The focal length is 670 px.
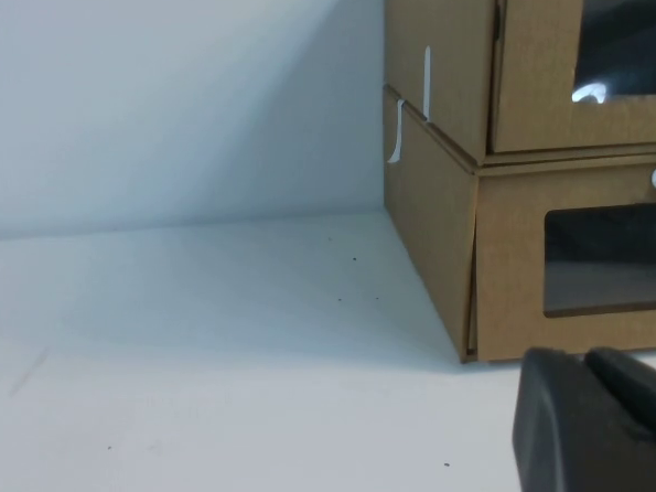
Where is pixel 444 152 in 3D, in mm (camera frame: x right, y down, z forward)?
(76, -61, 441)

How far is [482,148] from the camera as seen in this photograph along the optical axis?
36.8 cm

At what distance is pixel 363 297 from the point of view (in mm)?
524

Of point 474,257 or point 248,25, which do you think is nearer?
point 474,257

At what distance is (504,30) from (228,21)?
1.130 feet

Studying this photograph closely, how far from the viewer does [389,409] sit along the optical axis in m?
0.38

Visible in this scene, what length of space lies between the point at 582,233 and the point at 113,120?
442 millimetres

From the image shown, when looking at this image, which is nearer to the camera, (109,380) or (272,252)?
(109,380)

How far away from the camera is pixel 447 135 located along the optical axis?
1.437 ft

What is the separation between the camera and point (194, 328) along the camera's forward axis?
48.7cm

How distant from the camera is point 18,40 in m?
0.60

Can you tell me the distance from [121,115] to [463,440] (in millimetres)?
453

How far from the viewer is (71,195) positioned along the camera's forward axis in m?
0.67

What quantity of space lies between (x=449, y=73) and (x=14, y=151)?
17.20 inches

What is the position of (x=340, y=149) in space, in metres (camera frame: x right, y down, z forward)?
(0.012, -0.098, 0.678)

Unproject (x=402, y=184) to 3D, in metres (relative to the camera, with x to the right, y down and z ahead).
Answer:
(0.066, -0.054, 0.591)

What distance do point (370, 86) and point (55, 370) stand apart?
389 millimetres

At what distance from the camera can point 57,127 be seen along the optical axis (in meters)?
0.64

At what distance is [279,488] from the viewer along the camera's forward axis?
1.069 ft

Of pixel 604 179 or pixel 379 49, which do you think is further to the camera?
pixel 379 49

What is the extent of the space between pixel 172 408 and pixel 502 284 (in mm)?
208
